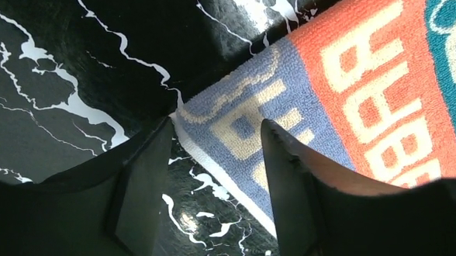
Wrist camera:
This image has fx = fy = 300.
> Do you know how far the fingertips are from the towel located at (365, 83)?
8.0 centimeters
